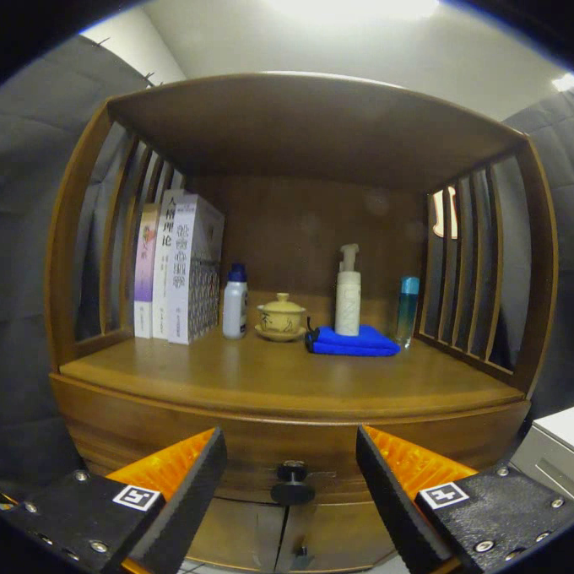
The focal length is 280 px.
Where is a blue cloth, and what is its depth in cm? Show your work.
Position in the image: (365, 344)
Edges: (306, 340), (391, 340)
Apparent size = 391 - 306 = 85 px
True size ≈ 13.4 cm
Depth = focal length × true size / apparent size = 280 × 13.4 / 85 = 44.1 cm
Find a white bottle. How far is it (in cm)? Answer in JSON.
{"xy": [234, 313], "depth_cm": 43.4}
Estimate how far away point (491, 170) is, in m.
0.279
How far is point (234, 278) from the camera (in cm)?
43.5
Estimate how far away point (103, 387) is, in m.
0.224
